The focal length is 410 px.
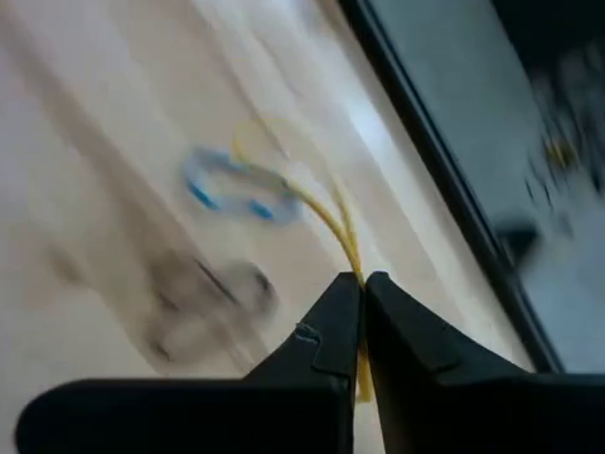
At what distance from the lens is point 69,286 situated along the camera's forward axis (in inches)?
8.28

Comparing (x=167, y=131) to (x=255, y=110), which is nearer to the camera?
(x=167, y=131)

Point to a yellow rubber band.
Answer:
(333, 225)

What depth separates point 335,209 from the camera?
0.304 m

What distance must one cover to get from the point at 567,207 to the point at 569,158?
0.327m

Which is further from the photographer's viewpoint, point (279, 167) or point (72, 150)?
point (279, 167)

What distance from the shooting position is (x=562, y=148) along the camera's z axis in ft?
7.520

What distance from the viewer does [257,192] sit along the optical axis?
273 millimetres

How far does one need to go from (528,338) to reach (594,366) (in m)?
2.208

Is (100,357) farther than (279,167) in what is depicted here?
No

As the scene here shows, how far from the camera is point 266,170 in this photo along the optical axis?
280mm

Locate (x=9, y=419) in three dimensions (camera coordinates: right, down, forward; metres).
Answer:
(-0.130, 0.086, 0.189)

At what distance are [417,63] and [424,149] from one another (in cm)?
157.4

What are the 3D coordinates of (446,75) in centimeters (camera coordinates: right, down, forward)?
(66.4, -69.7, 183.2)

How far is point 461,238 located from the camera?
0.372m

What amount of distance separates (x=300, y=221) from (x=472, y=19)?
2231 millimetres

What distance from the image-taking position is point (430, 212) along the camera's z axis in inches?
14.06

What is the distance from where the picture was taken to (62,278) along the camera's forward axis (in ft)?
0.687
